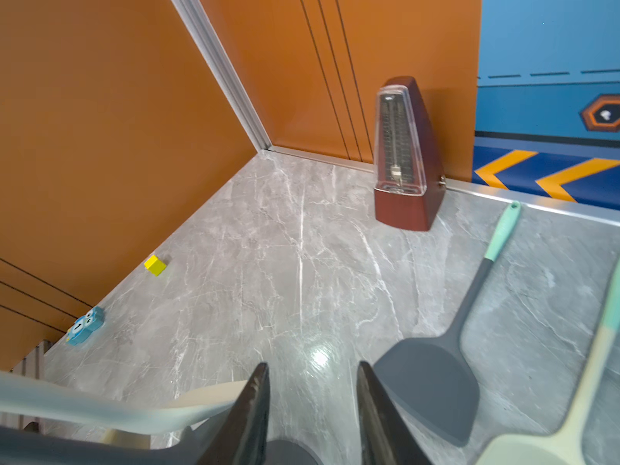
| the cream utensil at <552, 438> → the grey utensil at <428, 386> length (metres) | 0.10 |
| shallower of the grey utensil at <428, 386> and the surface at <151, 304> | grey utensil at <428, 386> |
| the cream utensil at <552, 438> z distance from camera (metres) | 0.23 |
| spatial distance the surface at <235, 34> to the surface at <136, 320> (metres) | 0.62 |
